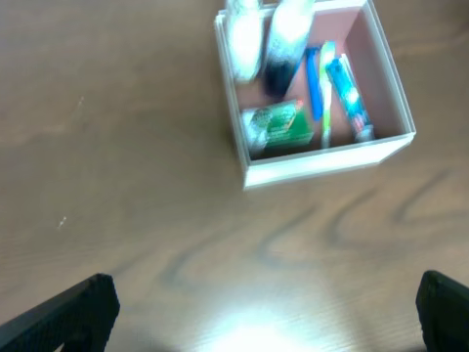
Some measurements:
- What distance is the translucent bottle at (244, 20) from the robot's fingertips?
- ~27.4 cm
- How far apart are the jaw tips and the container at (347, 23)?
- ~42.5 cm
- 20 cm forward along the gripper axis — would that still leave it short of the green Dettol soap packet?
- Yes
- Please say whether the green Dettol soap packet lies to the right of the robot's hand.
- Yes
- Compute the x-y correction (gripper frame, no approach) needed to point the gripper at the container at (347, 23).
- Right: 11.8 cm; up: 7.0 cm
